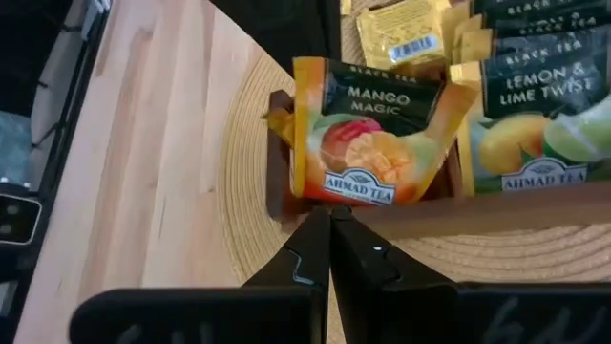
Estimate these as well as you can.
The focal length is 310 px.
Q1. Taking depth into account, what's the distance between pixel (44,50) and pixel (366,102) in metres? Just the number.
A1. 3.009

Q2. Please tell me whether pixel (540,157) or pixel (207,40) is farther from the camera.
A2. pixel (207,40)

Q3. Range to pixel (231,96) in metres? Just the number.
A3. 0.275

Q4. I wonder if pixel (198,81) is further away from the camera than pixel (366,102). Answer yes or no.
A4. Yes

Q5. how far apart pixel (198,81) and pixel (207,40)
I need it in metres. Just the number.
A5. 0.051

